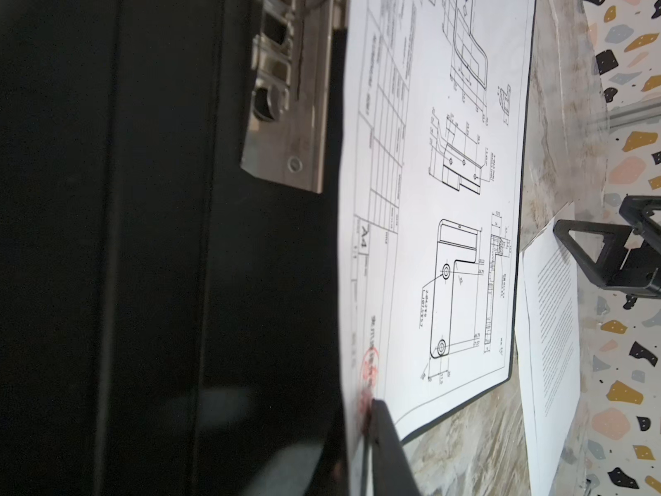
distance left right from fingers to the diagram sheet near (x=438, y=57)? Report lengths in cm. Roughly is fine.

right by 4 cm

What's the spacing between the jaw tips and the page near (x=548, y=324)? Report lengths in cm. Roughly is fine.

~30 cm

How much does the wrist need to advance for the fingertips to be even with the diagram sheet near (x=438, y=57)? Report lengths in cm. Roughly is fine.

~10 cm

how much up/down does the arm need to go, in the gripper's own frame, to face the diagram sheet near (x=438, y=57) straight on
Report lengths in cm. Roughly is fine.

up by 11 cm

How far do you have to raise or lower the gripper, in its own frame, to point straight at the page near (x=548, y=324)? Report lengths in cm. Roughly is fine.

down by 11 cm

